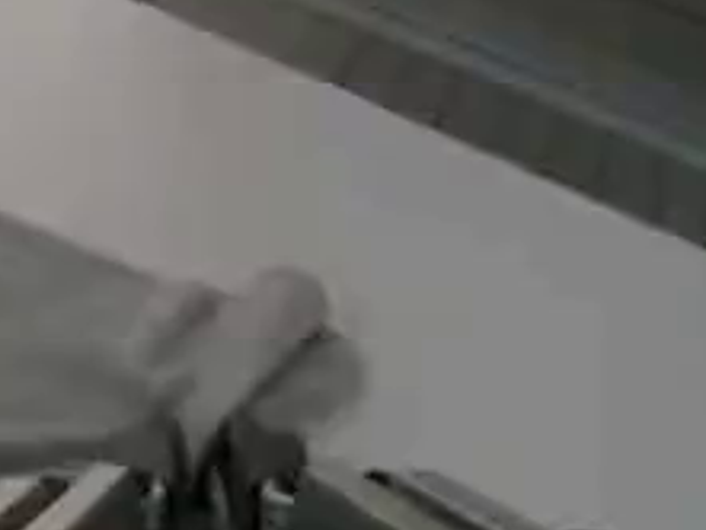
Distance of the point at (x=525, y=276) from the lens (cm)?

32.1 centimeters

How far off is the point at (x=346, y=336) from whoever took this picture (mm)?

278 millimeters

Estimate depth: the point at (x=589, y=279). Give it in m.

0.330 meters

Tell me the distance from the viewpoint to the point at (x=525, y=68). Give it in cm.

128.4 centimeters

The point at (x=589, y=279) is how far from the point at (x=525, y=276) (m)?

0.022 meters

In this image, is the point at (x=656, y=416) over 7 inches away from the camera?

yes

